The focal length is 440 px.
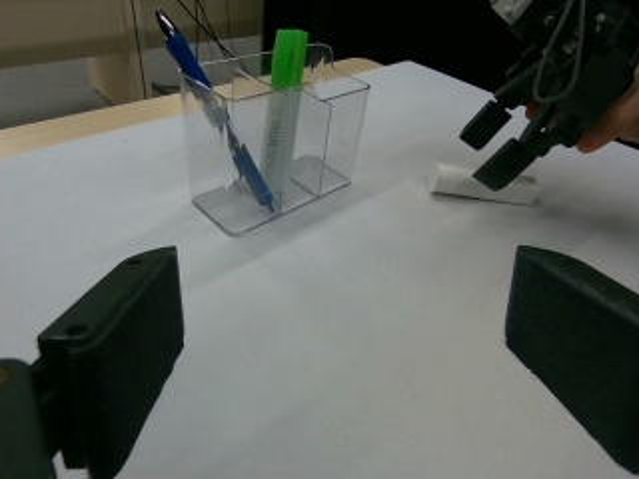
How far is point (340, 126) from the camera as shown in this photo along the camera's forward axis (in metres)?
0.319

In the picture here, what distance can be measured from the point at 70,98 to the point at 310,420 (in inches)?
88.80

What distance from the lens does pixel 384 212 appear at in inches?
13.87

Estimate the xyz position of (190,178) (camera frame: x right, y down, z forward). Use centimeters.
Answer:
(-9.5, -4.5, 31.8)

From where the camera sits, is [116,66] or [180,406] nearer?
[180,406]

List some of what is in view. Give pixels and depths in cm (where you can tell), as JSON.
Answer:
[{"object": "tube", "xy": [458, 182], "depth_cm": 36.5}, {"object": "green marker", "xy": [282, 90], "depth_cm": 26.1}, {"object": "blue pen", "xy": [218, 114], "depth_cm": 25.9}, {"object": "clear plastic holder", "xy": [274, 136]}]

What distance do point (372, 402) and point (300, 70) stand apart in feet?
0.754

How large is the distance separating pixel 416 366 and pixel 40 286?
225 millimetres

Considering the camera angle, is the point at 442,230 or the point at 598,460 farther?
the point at 442,230

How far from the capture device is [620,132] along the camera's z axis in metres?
0.301

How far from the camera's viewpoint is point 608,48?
270 millimetres

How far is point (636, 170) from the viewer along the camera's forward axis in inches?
17.80

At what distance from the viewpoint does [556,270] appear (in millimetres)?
82

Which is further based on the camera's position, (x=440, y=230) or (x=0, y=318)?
(x=440, y=230)

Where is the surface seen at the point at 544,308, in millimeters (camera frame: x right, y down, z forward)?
(44, 13, 85)

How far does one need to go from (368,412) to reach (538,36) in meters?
0.290

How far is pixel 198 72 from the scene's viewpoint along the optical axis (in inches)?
10.70

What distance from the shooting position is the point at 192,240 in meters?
0.301
